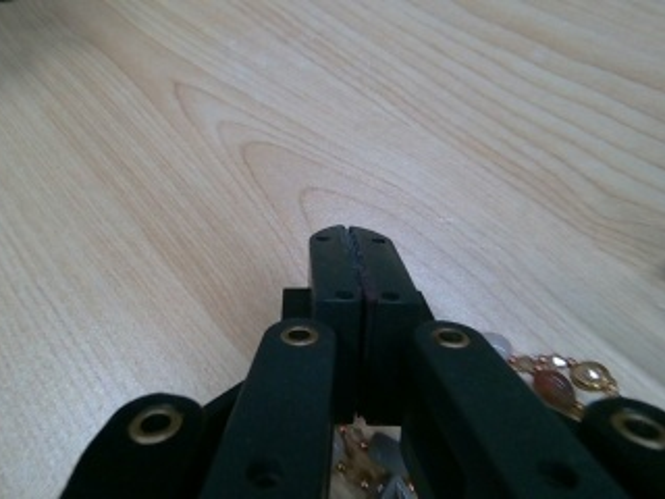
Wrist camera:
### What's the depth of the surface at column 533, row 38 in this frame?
17.6 cm

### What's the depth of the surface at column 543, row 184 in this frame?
13.9 cm

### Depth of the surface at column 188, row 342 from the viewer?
11.7 cm

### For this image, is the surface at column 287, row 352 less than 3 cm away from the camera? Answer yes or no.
No

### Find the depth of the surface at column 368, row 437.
8.5 cm

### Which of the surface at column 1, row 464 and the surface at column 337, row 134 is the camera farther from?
The surface at column 337, row 134

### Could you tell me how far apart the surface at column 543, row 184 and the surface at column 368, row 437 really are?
9.6 cm

